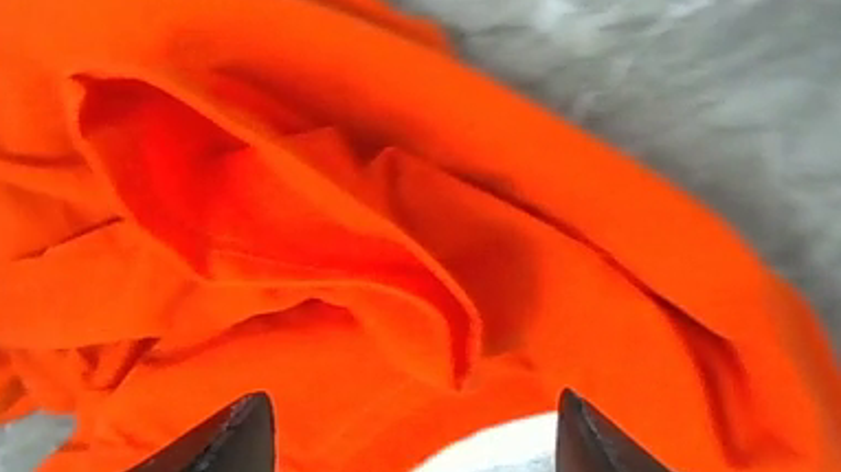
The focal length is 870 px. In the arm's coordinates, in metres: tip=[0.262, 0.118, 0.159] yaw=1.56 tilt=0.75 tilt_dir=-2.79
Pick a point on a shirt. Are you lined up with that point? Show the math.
Shirt: pixel (271, 205)
Going straight down, the gripper lands at: (542, 312)
Error right in the image ~ -0.072 m
Error up in the image ~ 0.030 m
Image right, in the arm's axes = (cos(yaw), sin(yaw)) = (cos(1.56), sin(1.56)) = (0.011, 1.000)
Image up, in the arm's axes = (-sin(yaw), cos(yaw)) = (-1.000, 0.011)
Move = error right * image right + error up * image up = -0.072 * (0.011, 1.000) + 0.030 * (-1.000, 0.011) = (-0.031, -0.072) m
Target = tip + move = (0.262, 0.118) + (-0.031, -0.072) = (0.231, 0.046) m
Length of the move = sqrt((-0.031)**2 + (-0.072)**2) = 0.078 m
Lined up (within 0.02 m)? 0.078 >= 0.02, so no
